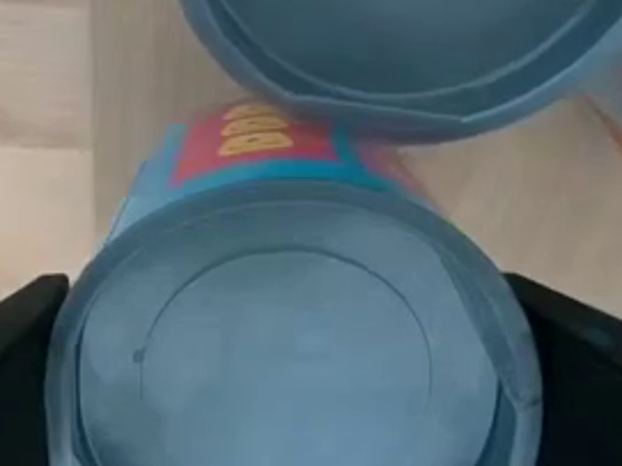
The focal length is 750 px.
(1) Measure how far pixel (x=343, y=79) and the pink-and-blue labelled can near (x=278, y=366) are from each other.
[a] 0.038 meters [b] 0.019 meters [c] 0.009 meters [d] 0.005 meters
Solution: [a] 0.038 meters
(2) Is the pink-and-blue labelled can near (x=278, y=366) more than 0.17 meters from where the picture was taken?
[a] Yes [b] No
Solution: [b] No
(3) Is pixel (x=168, y=51) set back farther from the camera than pixel (x=260, y=148)?
[a] No [b] Yes
Solution: [b] Yes
(4) In three-dimensional space, how far apart are pixel (x=168, y=51) and pixel (x=437, y=368)?
[a] 0.319 meters [b] 0.048 meters [c] 0.090 meters [d] 0.170 meters
Solution: [c] 0.090 meters
(5) distance camera pixel (x=545, y=269)
[a] 0.285 meters [b] 0.139 meters [c] 0.199 meters
Solution: [c] 0.199 meters
